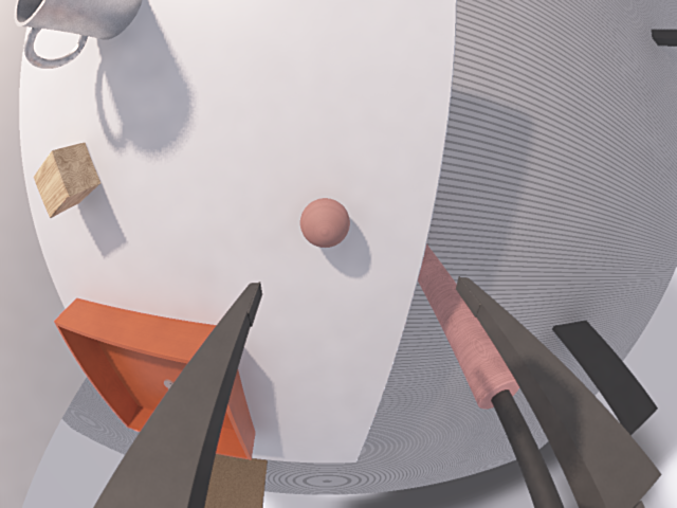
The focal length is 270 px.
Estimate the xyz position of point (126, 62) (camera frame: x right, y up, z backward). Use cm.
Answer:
(-20.4, 18.4, -15.6)

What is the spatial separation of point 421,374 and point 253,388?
1.399 metres

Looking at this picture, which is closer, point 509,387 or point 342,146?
point 342,146

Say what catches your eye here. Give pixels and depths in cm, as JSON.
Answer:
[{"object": "ball", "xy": [325, 222], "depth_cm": 20.2}, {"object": "bin", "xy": [143, 374], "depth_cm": 34.4}, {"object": "cube", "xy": [66, 178], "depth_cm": 15.8}]

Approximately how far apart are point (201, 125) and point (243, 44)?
7.9 cm

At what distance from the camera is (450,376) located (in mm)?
1526

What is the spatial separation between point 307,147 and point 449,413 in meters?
2.266

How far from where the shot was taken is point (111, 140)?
0.621 ft

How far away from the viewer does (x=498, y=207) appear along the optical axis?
102.0 cm

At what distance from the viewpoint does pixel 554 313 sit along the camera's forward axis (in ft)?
4.462

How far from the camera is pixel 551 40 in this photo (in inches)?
25.76

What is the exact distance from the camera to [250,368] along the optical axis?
334mm

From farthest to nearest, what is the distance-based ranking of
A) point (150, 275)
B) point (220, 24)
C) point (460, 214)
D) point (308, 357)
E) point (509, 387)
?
point (460, 214) → point (509, 387) → point (308, 357) → point (150, 275) → point (220, 24)

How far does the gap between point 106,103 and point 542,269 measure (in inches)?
66.98

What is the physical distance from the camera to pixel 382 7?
6.19 inches

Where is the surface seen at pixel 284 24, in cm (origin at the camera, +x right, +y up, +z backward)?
(-4.4, 18.7, -16.2)

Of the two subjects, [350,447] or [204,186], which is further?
[350,447]

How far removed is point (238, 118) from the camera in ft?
0.647
